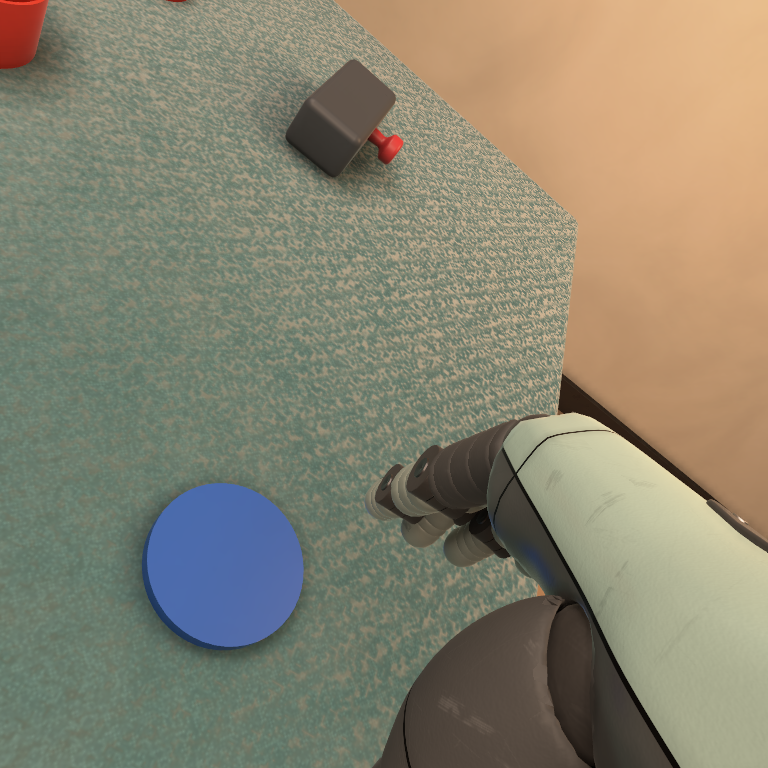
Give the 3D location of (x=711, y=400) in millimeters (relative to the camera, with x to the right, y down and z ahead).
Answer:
(955, 48, 1866)

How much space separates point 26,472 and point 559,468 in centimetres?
27.9

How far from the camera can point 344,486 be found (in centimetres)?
41.3

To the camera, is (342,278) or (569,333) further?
(569,333)

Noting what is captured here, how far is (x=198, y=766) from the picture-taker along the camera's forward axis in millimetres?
285

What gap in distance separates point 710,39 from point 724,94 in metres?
0.119

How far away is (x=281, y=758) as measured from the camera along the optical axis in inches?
12.07

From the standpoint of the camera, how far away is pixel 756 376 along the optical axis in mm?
1775

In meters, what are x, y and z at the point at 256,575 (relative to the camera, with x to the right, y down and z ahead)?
(-0.067, 0.101, 0.338)

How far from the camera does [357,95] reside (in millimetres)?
589

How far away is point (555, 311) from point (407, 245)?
0.672 ft

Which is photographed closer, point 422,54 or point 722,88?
point 722,88

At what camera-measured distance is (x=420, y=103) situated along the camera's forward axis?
0.783 meters

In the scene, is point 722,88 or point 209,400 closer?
point 209,400

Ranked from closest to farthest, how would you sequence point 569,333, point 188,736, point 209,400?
1. point 188,736
2. point 209,400
3. point 569,333

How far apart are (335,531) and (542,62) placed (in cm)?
135.5

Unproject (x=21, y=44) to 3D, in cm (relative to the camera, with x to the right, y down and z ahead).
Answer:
(-23.8, -22.3, 42.1)

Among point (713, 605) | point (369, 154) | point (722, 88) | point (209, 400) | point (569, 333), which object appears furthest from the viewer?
point (569, 333)

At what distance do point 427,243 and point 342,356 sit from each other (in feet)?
0.672

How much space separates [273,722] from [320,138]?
0.451 metres

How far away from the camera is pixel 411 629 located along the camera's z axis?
387 mm

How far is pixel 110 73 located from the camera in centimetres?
48.5

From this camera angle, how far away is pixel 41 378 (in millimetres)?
333
